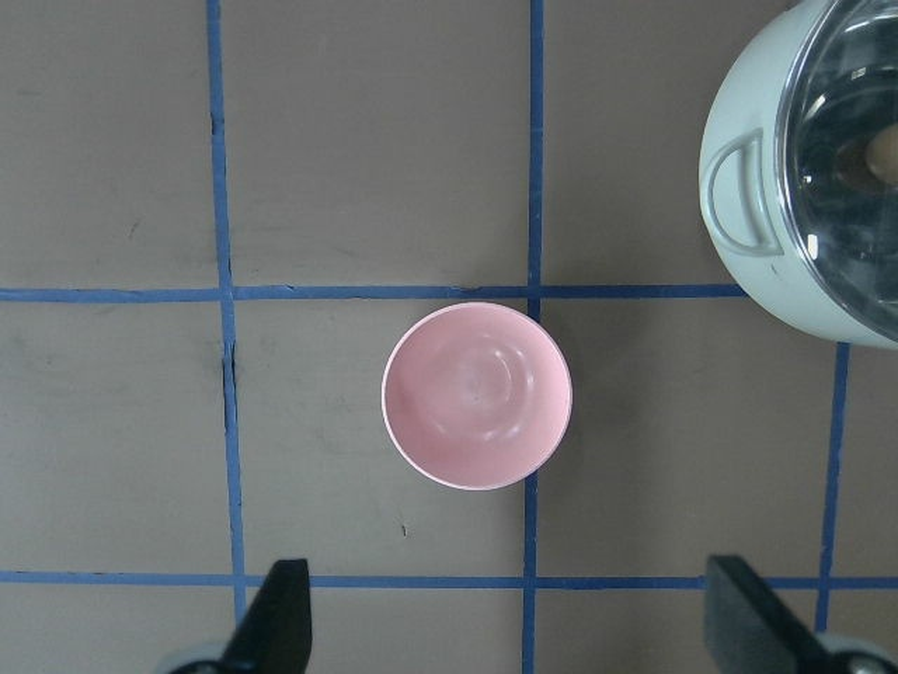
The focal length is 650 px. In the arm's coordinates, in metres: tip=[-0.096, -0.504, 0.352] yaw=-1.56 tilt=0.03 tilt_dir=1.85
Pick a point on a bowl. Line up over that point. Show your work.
Bowl: at (474, 392)
Where the gripper would land: (482, 362)
Error right in the picture ~ -0.006 m
Error up in the picture ~ -0.023 m
Picture right, in the arm's axes = (cos(yaw), sin(yaw)) = (cos(-1.56), sin(-1.56)) = (0.011, -1.000)
Picture up, in the arm's axes = (-sin(yaw), cos(yaw)) = (1.000, 0.011)
Move = error right * picture right + error up * picture up = -0.006 * (0.011, -1.000) + (-0.023) * (1.000, 0.011) = (-0.023, 0.006) m
New position = tip + move = (-0.096, -0.504) + (-0.023, 0.006) = (-0.119, -0.498) m
Distance to move = sqrt((-0.023)**2 + 0.006**2) = 0.024 m
Lined up already (within 0.02 m)? 0.024 >= 0.02, so no
